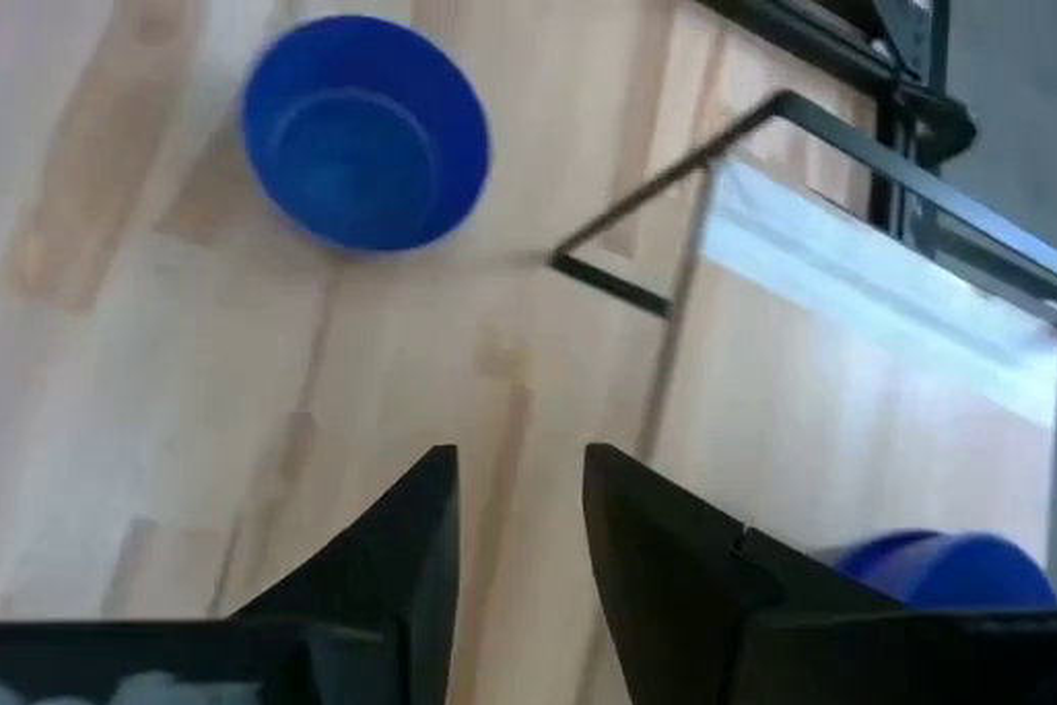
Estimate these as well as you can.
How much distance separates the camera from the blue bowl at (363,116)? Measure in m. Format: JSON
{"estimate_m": 0.361}
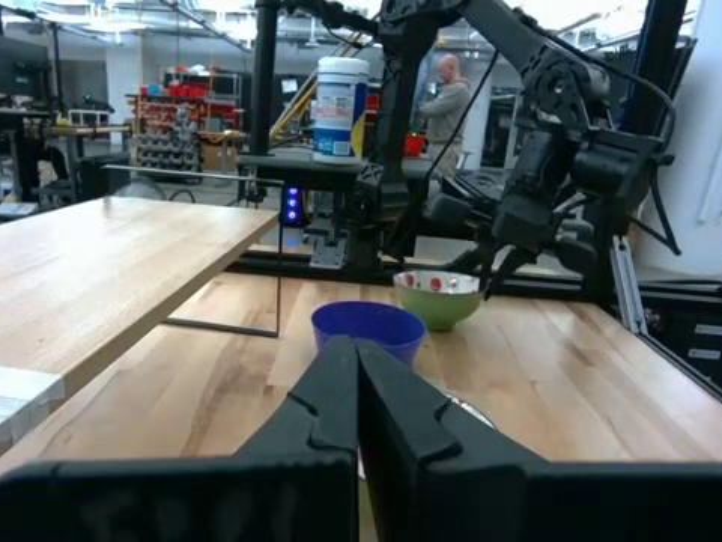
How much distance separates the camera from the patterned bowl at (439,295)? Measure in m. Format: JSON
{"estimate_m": 0.596}
